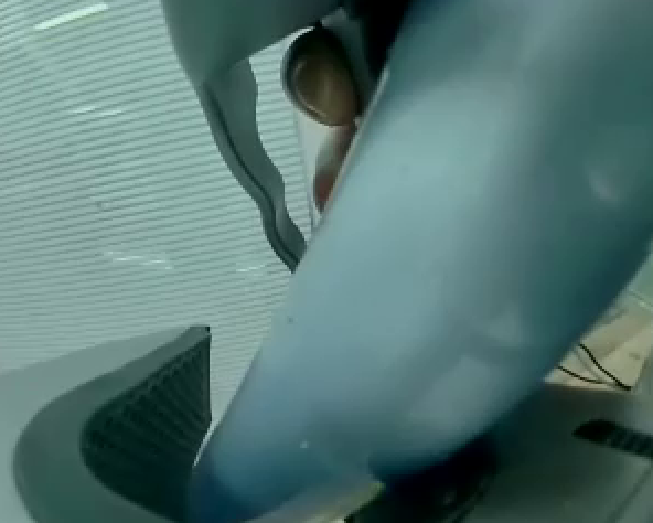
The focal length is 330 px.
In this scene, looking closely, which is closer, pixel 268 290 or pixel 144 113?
pixel 144 113

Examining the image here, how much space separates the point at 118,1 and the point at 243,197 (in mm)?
596

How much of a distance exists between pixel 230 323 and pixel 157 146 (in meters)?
0.543

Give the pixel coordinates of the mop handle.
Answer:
(568,109)

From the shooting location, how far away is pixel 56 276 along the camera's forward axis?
781 mm

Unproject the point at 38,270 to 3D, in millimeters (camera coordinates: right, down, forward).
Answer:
(-814, 78, 759)

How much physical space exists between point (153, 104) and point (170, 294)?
52.3 cm

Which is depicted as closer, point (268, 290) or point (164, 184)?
point (164, 184)

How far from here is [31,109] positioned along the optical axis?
56.8 cm

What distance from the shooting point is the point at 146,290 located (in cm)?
86.0

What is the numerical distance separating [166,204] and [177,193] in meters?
0.043

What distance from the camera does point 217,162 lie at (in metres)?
0.756

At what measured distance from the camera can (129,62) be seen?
593 millimetres

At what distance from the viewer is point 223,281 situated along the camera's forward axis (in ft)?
2.957

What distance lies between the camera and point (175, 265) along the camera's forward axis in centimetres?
84.8

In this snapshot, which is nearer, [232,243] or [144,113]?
[144,113]

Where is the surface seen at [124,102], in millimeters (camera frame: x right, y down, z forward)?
(-478, -365, 632)

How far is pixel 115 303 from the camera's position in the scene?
0.858 metres
